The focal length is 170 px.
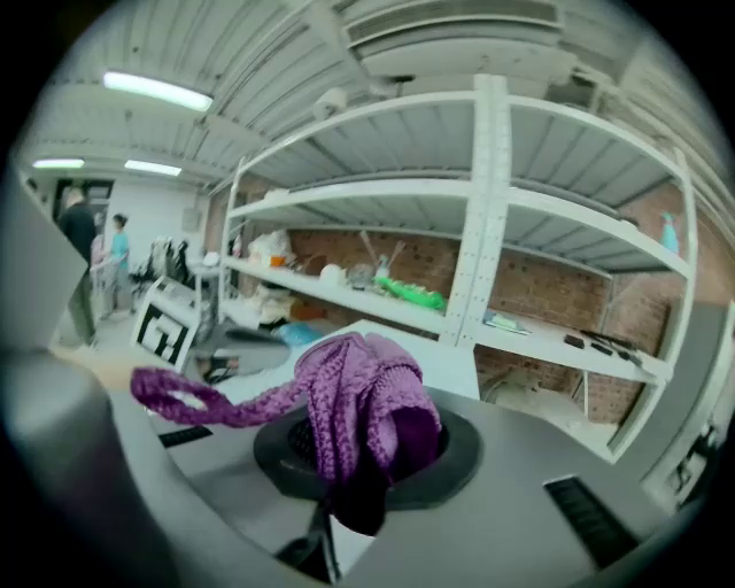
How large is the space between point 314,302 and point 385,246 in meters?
0.909

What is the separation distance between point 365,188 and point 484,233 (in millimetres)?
441

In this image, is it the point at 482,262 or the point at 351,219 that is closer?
the point at 482,262

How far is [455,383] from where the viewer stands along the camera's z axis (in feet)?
0.812

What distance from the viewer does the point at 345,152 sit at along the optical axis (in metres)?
0.963

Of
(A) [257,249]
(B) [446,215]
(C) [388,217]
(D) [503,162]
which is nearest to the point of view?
(D) [503,162]

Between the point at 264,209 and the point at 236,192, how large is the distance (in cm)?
76.4

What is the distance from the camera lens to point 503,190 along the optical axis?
1.269 feet

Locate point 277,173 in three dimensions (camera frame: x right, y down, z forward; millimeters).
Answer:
(-871, -1141, 1303)

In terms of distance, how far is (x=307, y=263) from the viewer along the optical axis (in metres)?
0.882

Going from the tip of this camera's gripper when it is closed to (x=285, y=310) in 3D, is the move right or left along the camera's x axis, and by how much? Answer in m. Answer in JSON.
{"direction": "left", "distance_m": 0.646}

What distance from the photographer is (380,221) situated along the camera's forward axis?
112.6cm

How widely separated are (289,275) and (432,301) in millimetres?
695

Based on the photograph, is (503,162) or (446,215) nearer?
(503,162)

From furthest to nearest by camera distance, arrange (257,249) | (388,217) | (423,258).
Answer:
(257,249), (423,258), (388,217)

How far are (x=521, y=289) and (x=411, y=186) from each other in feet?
3.096

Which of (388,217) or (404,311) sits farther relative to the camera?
(388,217)

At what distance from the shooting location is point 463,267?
0.465 meters

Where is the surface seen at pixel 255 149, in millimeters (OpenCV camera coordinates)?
(-1885, -2396, 2012)

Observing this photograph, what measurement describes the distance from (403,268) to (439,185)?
30.64 inches

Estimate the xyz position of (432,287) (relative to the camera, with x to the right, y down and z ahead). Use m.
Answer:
(0.423, -0.058, 1.152)

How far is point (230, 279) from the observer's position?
2.087m

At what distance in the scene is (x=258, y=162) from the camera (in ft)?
3.429

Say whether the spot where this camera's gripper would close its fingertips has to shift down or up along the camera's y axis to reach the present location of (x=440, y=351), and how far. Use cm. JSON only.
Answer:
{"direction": "down", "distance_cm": 6.9}

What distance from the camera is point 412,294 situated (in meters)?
0.628

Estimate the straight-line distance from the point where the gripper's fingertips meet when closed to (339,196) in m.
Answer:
0.733

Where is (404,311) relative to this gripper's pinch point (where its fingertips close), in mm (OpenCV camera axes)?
(119, -1, 455)
